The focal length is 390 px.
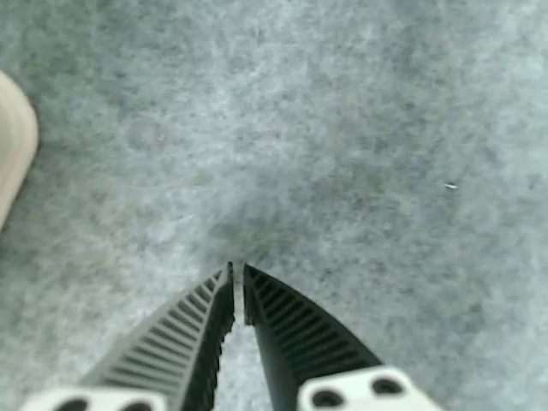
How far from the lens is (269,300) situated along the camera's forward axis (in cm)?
10.1

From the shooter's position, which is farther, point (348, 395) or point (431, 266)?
point (431, 266)

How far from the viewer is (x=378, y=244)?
12.3 centimetres

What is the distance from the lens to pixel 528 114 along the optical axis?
11.9cm

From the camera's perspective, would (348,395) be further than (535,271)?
No

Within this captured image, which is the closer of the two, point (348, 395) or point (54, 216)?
point (348, 395)

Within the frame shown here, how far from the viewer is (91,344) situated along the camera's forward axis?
123 mm

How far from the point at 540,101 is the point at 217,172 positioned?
0.100m

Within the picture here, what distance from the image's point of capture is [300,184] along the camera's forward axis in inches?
4.64

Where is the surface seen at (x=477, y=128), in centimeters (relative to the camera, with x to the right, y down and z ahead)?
(6.4, -2.2, 11.8)

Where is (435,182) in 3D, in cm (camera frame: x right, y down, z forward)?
(5.3, -0.6, 12.1)

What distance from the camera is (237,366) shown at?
5.01 inches

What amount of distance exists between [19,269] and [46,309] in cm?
1.5

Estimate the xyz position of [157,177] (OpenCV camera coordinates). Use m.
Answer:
(-0.032, -0.007, 0.114)

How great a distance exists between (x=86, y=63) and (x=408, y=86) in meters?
0.091

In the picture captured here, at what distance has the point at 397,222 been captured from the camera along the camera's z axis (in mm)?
122

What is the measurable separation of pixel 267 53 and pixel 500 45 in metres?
0.069

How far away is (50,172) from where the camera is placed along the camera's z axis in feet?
0.366

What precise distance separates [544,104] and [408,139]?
0.043 meters

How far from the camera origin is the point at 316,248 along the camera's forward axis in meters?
0.122

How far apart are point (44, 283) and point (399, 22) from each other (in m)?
0.130
